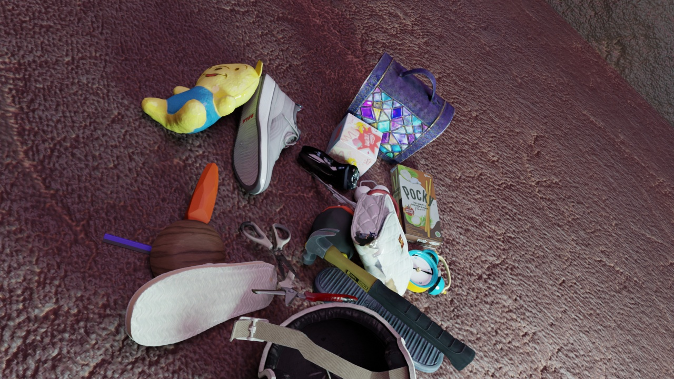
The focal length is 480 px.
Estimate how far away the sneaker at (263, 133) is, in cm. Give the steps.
Edges: (288, 96), (236, 178)
Real span across the view ≈ 19.4 cm
Apparent span = √((288 − 236)² + (178 − 96)²) = 97 px
Depth = focal length × real span ÷ apparent span = 480 × 19.4 ÷ 97 = 96.0 cm
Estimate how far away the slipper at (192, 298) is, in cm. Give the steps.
Edges: (125, 325), (275, 269)
Real span across the view ≈ 24.2 cm
Apparent span = √((275 − 125)² + (325 − 269)²) = 160 px
Depth = focal length × real span ÷ apparent span = 480 × 24.2 ÷ 160 = 72.6 cm
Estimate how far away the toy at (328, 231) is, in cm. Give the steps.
Edges: (349, 207), (304, 264)
Real span across the view ≈ 13.8 cm
Apparent span = √((349 − 304)² + (264 − 207)²) = 73 px
Depth = focal length × real span ÷ apparent span = 480 × 13.8 ÷ 73 = 90.7 cm
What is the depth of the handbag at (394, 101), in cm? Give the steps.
Edges: (381, 56), (438, 136)
Real span across the view ≈ 22.6 cm
Apparent span = √((438 − 381)² + (136 − 56)²) = 98 px
Depth = focal length × real span ÷ apparent span = 480 × 22.6 ÷ 98 = 110.7 cm
